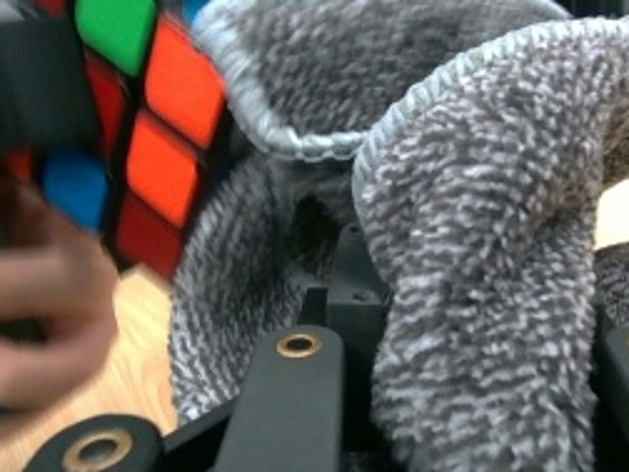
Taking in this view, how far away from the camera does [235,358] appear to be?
0.093 metres

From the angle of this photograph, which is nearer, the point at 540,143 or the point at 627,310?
the point at 540,143

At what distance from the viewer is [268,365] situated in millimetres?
70

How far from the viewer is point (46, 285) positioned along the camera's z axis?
176 millimetres

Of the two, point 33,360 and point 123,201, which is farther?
point 33,360

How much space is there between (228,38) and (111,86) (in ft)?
0.074

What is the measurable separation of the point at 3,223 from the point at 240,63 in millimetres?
136

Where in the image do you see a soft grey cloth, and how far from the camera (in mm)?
(470, 216), 68 mm

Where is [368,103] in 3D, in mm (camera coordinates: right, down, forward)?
(9, -21, 86)

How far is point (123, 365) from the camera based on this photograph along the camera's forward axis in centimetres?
38.1

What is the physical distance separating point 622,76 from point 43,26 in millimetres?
94

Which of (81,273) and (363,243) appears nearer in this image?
(363,243)

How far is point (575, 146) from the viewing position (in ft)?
0.232

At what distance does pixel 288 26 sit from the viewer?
9.6 centimetres

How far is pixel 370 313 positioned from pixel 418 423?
0.017 metres

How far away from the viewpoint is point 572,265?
0.070 metres

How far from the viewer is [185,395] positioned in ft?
0.303

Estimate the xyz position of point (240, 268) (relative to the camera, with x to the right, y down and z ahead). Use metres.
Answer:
(-0.012, 0.005, 0.092)
